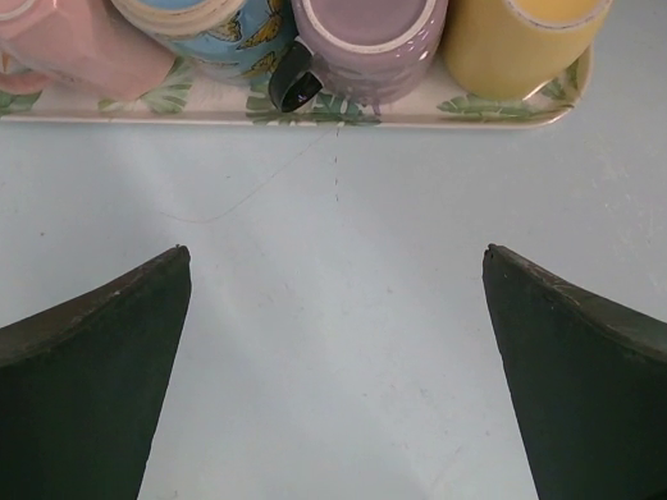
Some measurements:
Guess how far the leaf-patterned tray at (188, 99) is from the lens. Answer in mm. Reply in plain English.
About 353 millimeters from the camera.
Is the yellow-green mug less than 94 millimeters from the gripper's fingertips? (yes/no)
No
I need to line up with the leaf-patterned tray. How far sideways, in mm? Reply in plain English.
I'd say 106 millimeters to the left.
